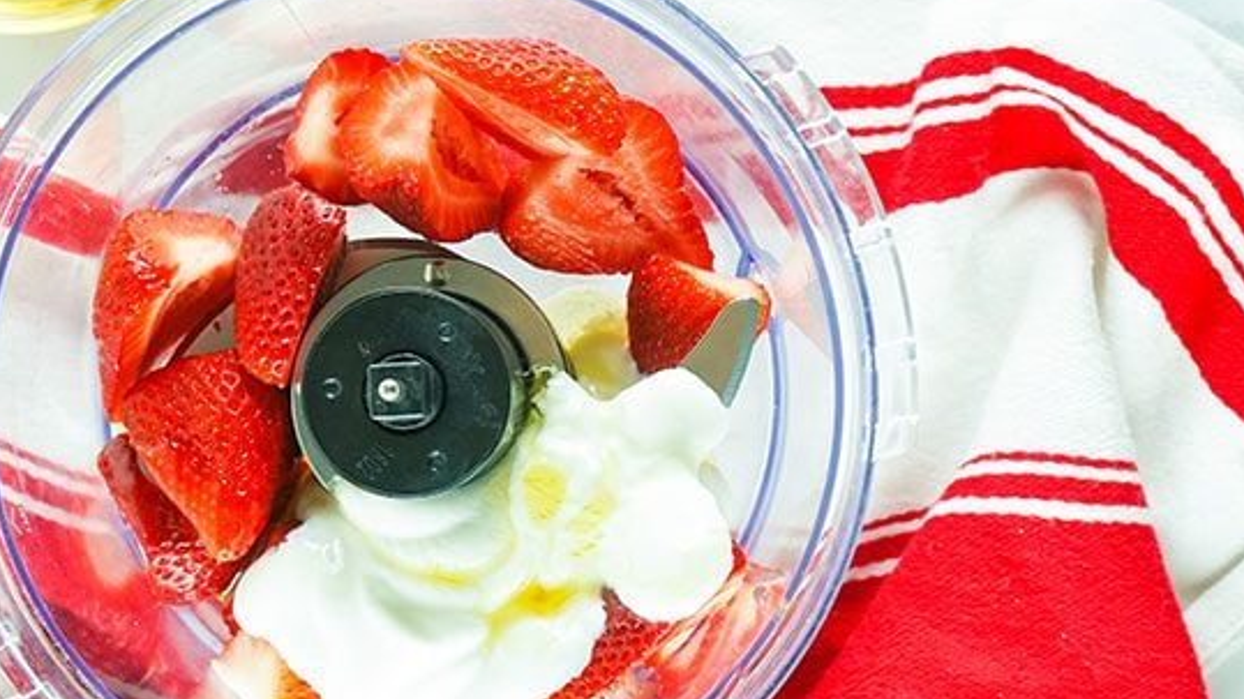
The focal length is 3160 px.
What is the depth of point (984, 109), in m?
0.721
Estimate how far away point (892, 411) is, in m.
0.678
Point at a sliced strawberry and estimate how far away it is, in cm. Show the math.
Location: (527, 91)
Opposite edges: (402, 47), (624, 128)
Size in the image = sqrt((624 - 402)^2 + (128 - 47)^2) = 236 px
True size: about 4.9 cm
Depth = focal length * true size / size in the image = 3160 * 4.9 / 236 = 65.6 cm
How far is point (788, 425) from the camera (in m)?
0.702
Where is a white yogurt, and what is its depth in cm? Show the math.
Location: (497, 570)
Opposite edges: (303, 677), (723, 432)
Size in the image = sqrt((723 - 303)^2 + (677 - 432)^2) = 486 px
True size: about 9.9 cm
Depth = focal length * true size / size in the image = 3160 * 9.9 / 486 = 64.4 cm
